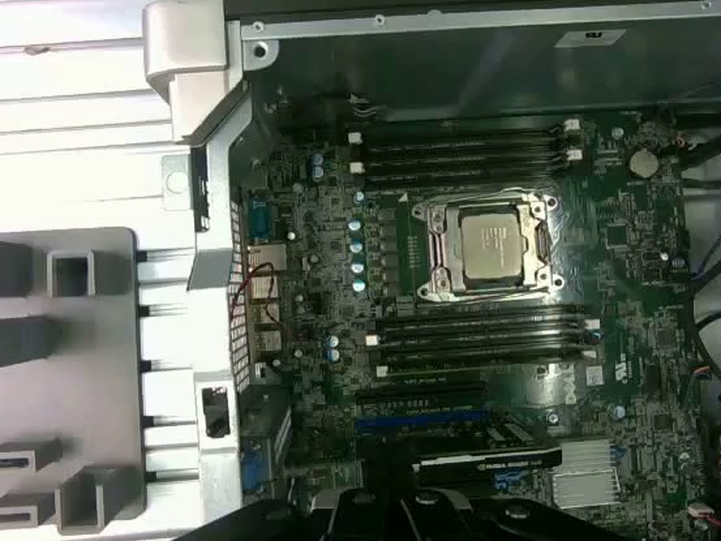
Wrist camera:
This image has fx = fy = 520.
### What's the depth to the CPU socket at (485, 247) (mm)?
354 millimetres or so.

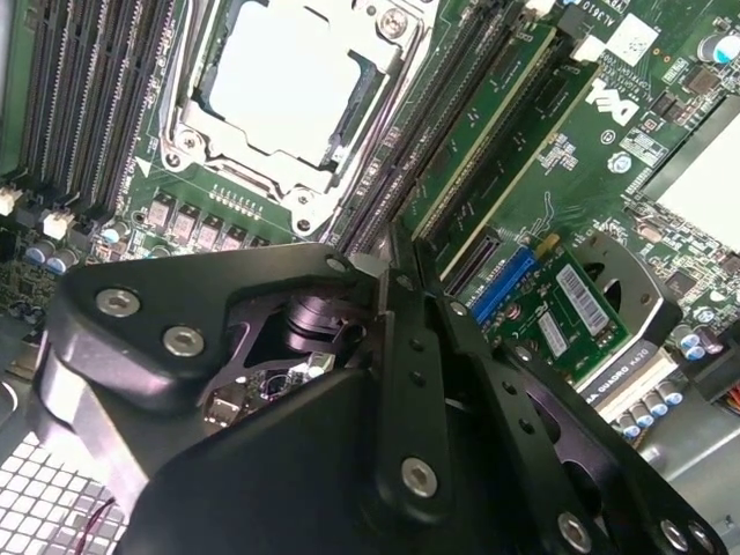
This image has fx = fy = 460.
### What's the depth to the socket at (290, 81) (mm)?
154 millimetres or so.

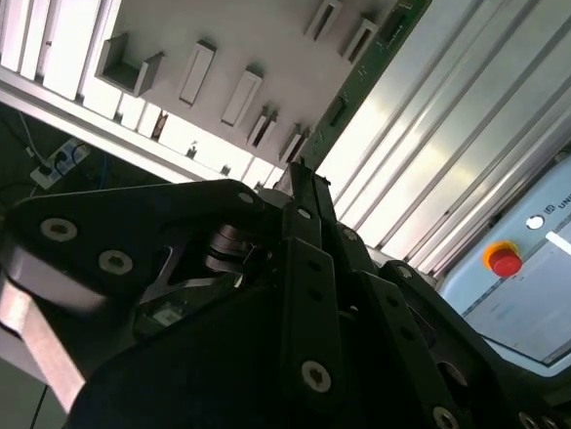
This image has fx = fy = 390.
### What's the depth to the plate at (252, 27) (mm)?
330 millimetres or so.

